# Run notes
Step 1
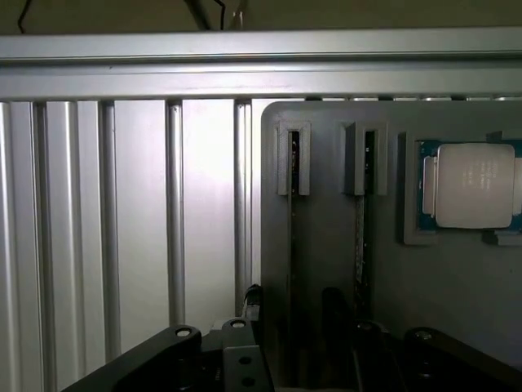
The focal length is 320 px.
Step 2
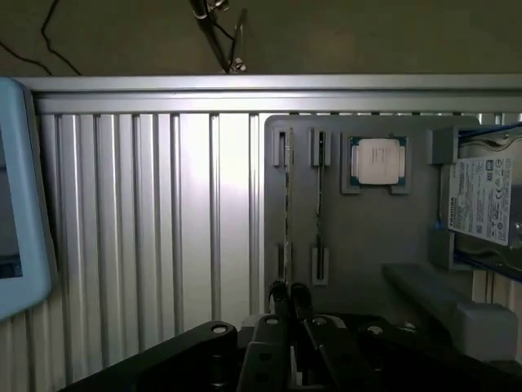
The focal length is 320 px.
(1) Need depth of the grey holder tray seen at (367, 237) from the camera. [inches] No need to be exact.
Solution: 12
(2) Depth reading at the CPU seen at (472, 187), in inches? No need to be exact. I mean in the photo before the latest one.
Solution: 6
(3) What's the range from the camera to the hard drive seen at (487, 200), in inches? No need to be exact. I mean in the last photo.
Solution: 9
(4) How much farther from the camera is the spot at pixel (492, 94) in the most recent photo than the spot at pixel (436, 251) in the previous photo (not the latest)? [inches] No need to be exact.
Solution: 5
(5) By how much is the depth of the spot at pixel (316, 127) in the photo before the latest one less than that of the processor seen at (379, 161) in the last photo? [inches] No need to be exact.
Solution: 5
